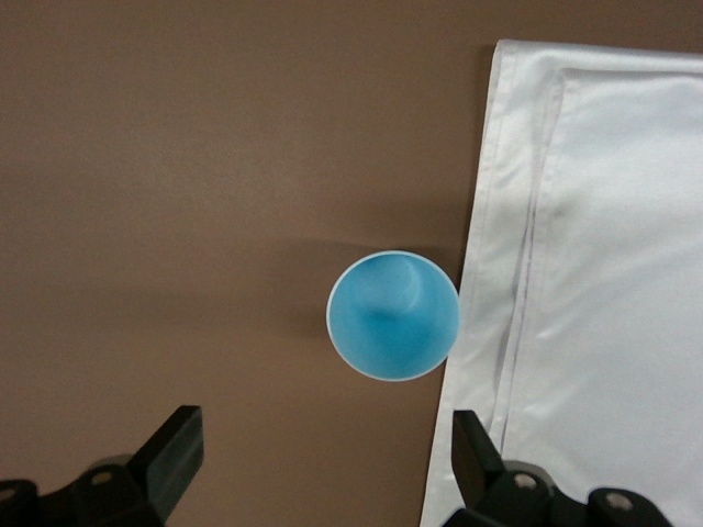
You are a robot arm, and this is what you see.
If a vertical line swept across the image from right to left, which would it hit last: the cup or the layered cloth hem?
the cup

If you number the objects in this photo along a horizontal line so that the layered cloth hem gets a larger number than the cup, do you start counting from the right or left?
left

